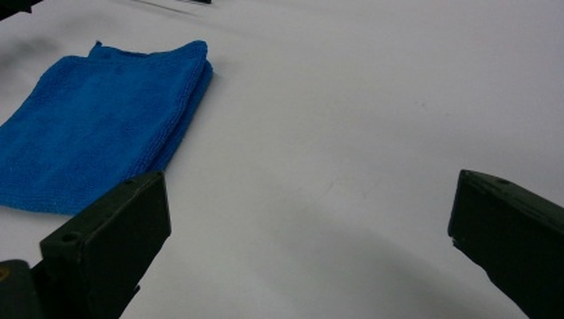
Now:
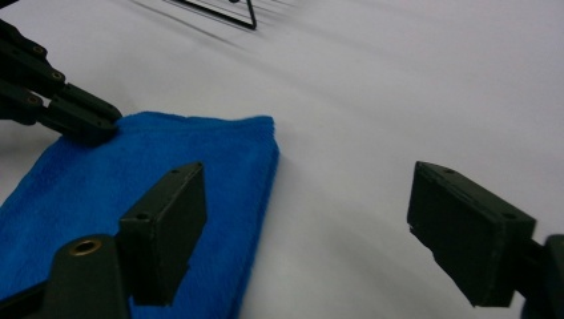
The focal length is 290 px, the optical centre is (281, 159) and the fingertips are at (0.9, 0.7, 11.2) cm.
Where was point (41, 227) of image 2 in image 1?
[38, 126]
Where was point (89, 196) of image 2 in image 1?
[73, 107]
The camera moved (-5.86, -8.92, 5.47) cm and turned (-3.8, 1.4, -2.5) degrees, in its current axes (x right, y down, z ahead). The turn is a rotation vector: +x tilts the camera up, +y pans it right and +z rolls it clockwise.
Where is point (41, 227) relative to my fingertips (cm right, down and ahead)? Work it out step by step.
Same point in image 1: (38, 126)
Lens distortion: small
Corrected for the turn = (38, 126) rotated by (3.8, -1.4, 2.5) degrees = (25, 94)
Disparity in y = 94 - 227 = -133 px
Pixels from centre = 94 - 159 = -65 px
Depth = (focal length * move down - pixels from centre * move ahead) / disparity = (290 * (-8.92) - (-65) * 5.47) / (-133) = (-2586.8 - (-355.55)) / (-133) = -2231.25 / (-133) = 16.8 cm
Right of the camera = (x - centre x) * depth / focal length = (41 - 281) * 16.8 / 290 = -13.9 cm
Down from the camera = (y - centre y) * depth / focal length = (227 - 159) * 16.8 / 290 = 3.9 cm
Offset = (right, down, depth) - fingertips = (-13.9, 3.9, 16.8) - (0.9, 0.7, 11.2) = (-14.8, 3.2, 5.6) cm
Is that point where the fingertips would close? no
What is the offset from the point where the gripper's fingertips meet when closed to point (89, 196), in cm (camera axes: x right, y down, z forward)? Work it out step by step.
Same point in image 1: (73, 107)
Lens distortion: small
Corrected for the turn = (73, 107) rotated by (3.8, -1.4, 2.5) degrees = (62, 76)
Disparity in y = 76 - 196 = -120 px
Pixels from centre = 76 - 159 = -83 px
Depth = (focal length * move down - pixels from centre * move ahead) / disparity = (290 * (-8.92) - (-83) * 5.47) / (-120) = (-2586.8 - (-454.01)) / (-120) = -2132.79 / (-120) = 17.8 cm
Right of the camera = (x - centre x) * depth / focal length = (89 - 281) * 17.8 / 290 = -11.8 cm
Down from the camera = (y - centre y) * depth / focal length = (196 - 159) * 17.8 / 290 = 2.3 cm
Offset = (right, down, depth) - fingertips = (-11.8, 2.3, 17.8) - (0.9, 0.7, 11.2) = (-12.7, 1.6, 6.6) cm
Is that point where the fingertips would close? no
